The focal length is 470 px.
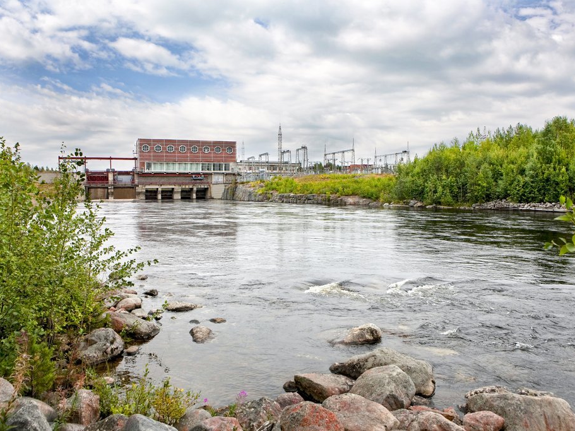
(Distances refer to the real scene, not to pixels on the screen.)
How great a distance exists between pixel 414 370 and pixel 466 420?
5.56ft

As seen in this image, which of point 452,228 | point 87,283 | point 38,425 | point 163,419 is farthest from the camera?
point 452,228

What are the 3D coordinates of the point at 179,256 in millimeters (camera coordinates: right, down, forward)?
(-5544, 2113, 24042)

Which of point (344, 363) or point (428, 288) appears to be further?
point (428, 288)

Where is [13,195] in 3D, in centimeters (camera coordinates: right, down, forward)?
(-490, -36, 839)

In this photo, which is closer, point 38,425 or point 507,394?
point 38,425

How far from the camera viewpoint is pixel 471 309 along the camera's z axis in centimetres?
1399

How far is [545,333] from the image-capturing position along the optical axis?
38.7 ft

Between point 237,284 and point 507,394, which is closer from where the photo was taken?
point 507,394

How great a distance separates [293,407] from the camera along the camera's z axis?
22.0ft

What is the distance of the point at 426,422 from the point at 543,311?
898cm

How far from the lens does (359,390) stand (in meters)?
8.15

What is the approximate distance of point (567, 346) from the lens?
10828 mm

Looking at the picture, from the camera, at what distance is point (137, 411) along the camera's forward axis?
6.87 meters

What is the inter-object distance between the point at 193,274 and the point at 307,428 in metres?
13.7

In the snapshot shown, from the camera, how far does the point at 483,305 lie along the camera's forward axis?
568 inches

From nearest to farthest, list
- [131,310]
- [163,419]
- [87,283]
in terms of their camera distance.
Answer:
[163,419] < [87,283] < [131,310]

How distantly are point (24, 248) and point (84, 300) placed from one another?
6.01ft

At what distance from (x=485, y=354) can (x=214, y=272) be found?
11998 millimetres

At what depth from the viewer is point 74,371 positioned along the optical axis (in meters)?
8.50

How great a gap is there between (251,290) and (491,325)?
25.9 feet

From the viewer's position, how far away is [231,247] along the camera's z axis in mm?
27406

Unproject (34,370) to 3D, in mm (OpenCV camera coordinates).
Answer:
(-3853, 2365, 7135)
